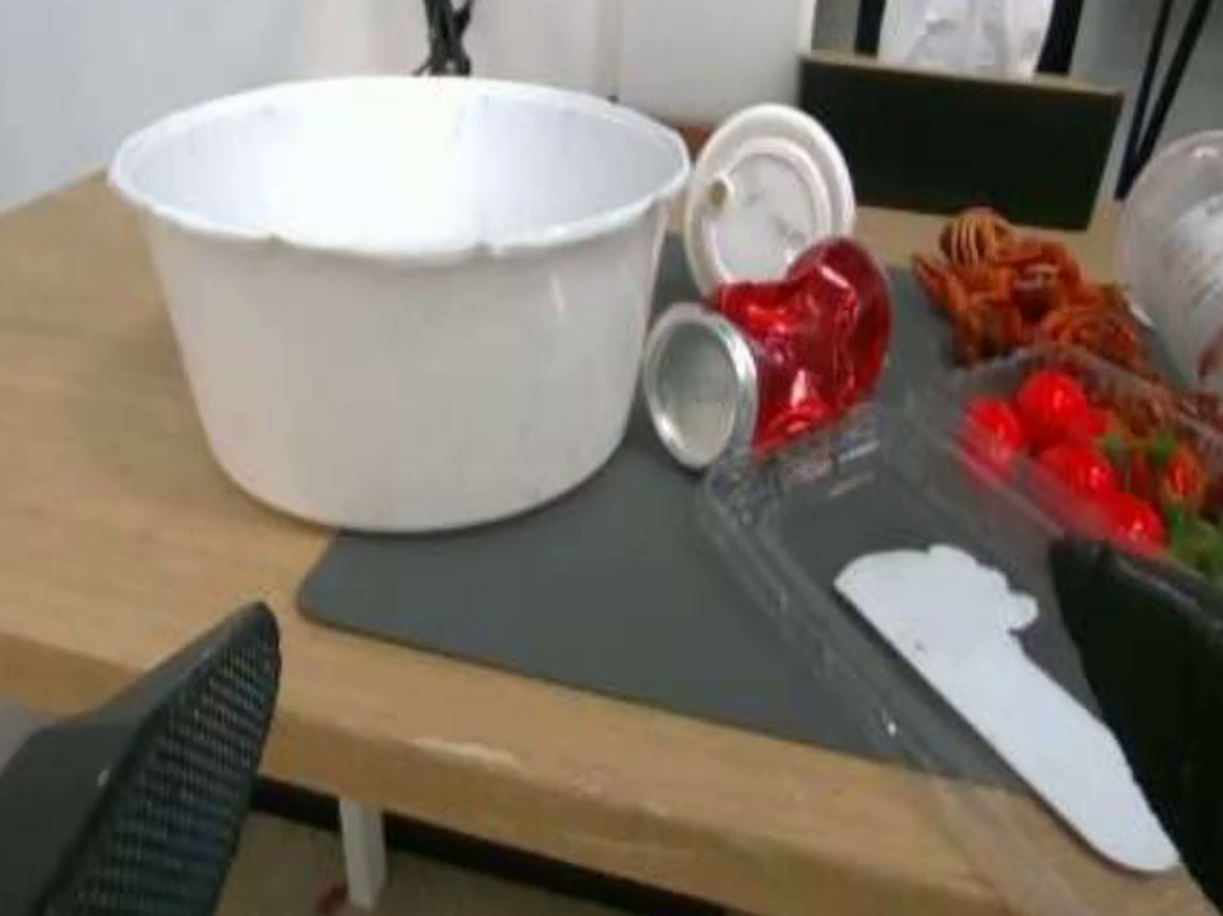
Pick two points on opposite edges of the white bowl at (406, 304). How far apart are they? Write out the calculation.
True span ~ 17.6 cm
Edges: (167, 304), (648, 304)
Apparent span = 648 - 167 = 481 px
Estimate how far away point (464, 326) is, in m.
0.306
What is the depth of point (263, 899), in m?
1.210
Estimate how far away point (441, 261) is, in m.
0.290
